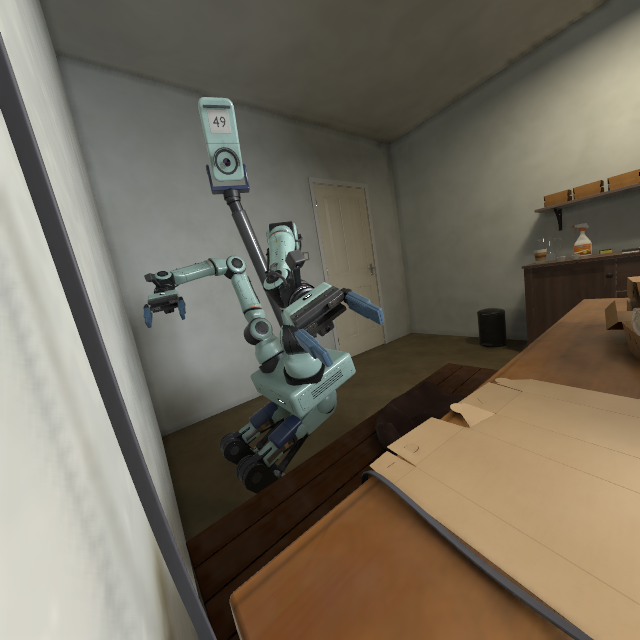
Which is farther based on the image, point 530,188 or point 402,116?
point 402,116

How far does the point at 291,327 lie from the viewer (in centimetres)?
41.6

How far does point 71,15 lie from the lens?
1404mm

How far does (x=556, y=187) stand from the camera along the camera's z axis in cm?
227.2

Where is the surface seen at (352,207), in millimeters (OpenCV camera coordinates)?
(390, -1349, 3080)

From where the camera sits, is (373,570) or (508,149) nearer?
(373,570)

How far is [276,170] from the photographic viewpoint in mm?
2480

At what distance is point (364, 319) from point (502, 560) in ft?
10.19

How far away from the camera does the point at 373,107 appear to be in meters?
2.61

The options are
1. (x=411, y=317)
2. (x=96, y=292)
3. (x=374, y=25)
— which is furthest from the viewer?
(x=411, y=317)

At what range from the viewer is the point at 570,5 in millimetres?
1849

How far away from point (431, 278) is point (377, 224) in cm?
100.1

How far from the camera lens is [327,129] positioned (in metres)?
2.83

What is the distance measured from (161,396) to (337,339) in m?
1.76

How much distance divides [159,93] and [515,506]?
9.338 ft

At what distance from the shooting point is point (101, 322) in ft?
0.99

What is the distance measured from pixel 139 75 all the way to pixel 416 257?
3.20 m

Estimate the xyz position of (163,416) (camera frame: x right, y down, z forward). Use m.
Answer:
(-1.197, 0.738, 1.964)

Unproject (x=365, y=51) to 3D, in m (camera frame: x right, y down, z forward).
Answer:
(0.344, -2.031, 1.943)

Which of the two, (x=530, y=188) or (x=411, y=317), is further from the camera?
(x=411, y=317)

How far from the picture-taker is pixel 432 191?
10.256 feet

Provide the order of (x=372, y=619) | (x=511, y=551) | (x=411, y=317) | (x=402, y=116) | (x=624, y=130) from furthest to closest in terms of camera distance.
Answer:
(x=411, y=317) > (x=402, y=116) > (x=624, y=130) > (x=511, y=551) > (x=372, y=619)

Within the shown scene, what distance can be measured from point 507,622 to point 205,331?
2251mm
